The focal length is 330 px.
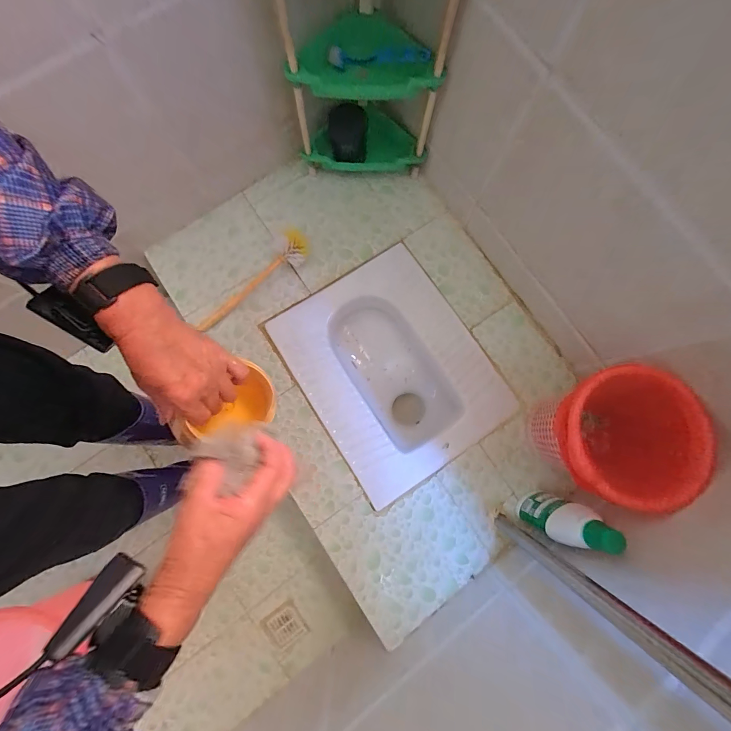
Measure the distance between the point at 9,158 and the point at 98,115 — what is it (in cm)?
85.2

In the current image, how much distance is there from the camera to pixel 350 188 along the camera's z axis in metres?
0.935

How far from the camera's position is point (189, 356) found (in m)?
0.324

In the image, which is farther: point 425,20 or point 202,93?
point 202,93

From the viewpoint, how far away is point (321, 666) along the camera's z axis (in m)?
0.789

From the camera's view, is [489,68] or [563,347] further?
[563,347]

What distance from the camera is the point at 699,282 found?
21.18 inches

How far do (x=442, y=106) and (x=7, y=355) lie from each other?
94.2cm

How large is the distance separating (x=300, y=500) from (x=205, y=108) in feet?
3.250

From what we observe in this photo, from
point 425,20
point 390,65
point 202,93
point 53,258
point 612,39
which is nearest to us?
point 53,258

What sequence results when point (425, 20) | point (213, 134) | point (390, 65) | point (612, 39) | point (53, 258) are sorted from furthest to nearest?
point (213, 134), point (390, 65), point (425, 20), point (612, 39), point (53, 258)

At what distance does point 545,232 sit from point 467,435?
51.0 centimetres

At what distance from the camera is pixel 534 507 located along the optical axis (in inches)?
27.00

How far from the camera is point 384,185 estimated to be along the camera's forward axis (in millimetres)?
933

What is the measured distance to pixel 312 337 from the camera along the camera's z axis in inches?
32.05

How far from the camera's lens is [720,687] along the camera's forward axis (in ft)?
0.944

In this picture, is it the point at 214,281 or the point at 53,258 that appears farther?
the point at 214,281

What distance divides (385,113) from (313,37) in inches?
9.24

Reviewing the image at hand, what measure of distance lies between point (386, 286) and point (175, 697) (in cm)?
111.3

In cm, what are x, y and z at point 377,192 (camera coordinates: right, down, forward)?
(3.3, -49.5, 93.8)

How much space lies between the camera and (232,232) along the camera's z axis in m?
0.879

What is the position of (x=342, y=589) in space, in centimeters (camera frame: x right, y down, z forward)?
(-5.9, 57.6, 84.5)

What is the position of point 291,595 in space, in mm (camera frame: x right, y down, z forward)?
(-193, 596, 852)
